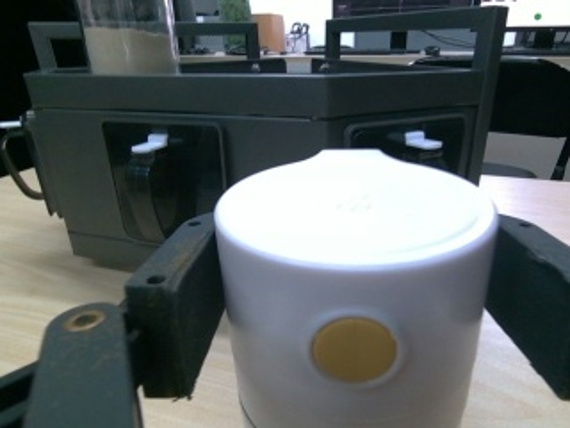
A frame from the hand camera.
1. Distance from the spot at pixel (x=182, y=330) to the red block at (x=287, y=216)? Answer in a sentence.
No red block in view, so I can't say.
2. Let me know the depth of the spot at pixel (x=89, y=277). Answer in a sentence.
Its depth is about 33.0cm.
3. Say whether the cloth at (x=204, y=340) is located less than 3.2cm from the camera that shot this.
I don't see any cloth in this image.
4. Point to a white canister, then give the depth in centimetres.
(x=353, y=295), 6.4cm
